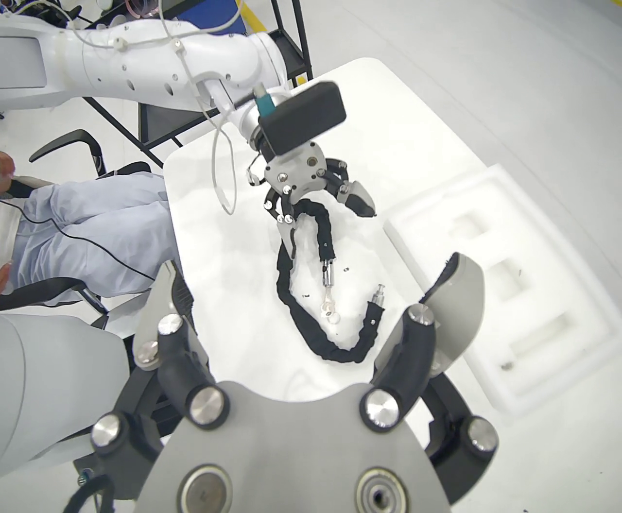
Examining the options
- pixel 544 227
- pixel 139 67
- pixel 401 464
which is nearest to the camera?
pixel 401 464

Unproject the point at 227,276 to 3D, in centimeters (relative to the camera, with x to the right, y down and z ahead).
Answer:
(-14.8, 6.0, 43.7)

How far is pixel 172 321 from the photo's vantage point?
8.3 centimetres

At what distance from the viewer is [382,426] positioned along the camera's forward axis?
5.3cm

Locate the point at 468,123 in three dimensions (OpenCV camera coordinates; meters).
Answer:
(0.817, -0.607, 1.115)

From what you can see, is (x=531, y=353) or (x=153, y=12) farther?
(x=153, y=12)

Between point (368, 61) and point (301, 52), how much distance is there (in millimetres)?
515

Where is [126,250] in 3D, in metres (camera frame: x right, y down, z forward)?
(-0.478, 0.017, 0.604)

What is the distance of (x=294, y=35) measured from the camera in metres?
1.627

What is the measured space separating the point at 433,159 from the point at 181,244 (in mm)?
531

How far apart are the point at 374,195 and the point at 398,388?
407 millimetres

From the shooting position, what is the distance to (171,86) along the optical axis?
0.269 m

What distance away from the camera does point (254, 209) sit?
47.9 centimetres

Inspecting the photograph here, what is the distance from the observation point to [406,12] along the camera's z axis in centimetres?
150.9

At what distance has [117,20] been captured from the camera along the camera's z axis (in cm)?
68.0

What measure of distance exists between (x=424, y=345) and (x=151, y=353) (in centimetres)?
8.8

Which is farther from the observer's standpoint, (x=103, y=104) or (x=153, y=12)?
(x=103, y=104)

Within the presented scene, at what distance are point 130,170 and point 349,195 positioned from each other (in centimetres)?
89.6

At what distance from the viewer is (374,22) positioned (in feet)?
5.036

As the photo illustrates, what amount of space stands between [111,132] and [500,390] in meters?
2.625

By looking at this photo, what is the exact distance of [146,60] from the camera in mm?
252

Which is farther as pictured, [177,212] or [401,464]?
[177,212]

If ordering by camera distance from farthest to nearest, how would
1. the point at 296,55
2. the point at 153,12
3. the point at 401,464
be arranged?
the point at 296,55 > the point at 153,12 > the point at 401,464
